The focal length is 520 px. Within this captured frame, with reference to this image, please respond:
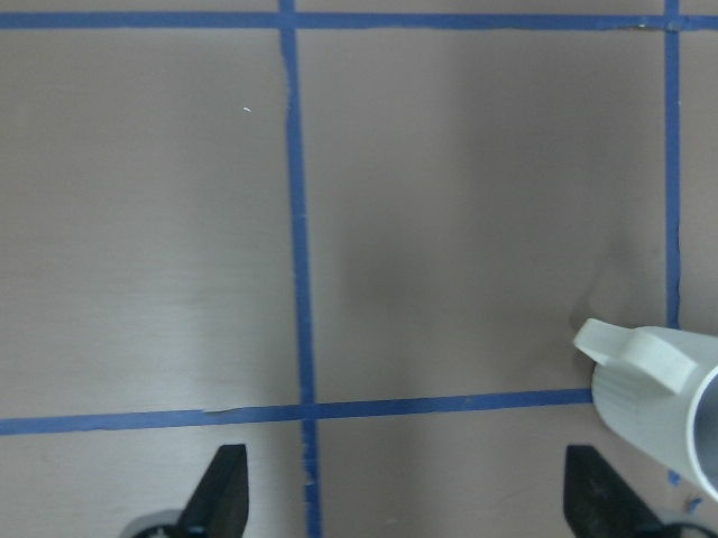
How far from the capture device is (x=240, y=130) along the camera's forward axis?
0.316 m

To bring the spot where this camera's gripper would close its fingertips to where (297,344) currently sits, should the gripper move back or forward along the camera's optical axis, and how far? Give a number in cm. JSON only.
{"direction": "forward", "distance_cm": 16.4}

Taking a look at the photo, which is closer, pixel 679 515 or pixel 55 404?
pixel 55 404

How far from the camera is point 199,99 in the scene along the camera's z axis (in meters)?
0.314

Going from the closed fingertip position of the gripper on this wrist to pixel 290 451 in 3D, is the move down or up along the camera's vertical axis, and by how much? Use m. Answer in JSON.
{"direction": "down", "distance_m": 0.056}

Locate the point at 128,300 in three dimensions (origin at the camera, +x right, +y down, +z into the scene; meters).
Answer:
(-0.142, 0.018, 0.316)

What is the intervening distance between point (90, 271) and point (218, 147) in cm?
10.8

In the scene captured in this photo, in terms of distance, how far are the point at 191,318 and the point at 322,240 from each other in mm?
94

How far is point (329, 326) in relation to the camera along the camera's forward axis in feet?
1.066

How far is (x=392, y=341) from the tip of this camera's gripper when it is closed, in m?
0.169

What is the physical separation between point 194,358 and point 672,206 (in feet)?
1.051

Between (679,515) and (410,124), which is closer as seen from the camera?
(410,124)

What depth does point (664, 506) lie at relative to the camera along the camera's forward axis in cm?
34.8

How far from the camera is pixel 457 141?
0.326 meters

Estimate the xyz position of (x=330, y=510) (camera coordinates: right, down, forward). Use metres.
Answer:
(-0.020, 0.152, 0.330)

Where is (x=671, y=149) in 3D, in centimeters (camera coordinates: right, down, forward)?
(20.1, -7.9, 33.6)

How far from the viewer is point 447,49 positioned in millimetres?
323

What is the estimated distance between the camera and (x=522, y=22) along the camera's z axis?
12.83 inches

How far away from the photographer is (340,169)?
0.322 m

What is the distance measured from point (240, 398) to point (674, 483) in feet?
0.961

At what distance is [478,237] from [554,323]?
2.96 inches

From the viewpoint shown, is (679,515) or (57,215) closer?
(57,215)

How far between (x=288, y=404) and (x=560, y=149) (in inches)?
9.26

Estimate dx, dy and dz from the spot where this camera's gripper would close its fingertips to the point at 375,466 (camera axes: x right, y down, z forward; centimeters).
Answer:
(-0.4, 6.7, 17.1)

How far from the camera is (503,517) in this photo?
13.33 inches
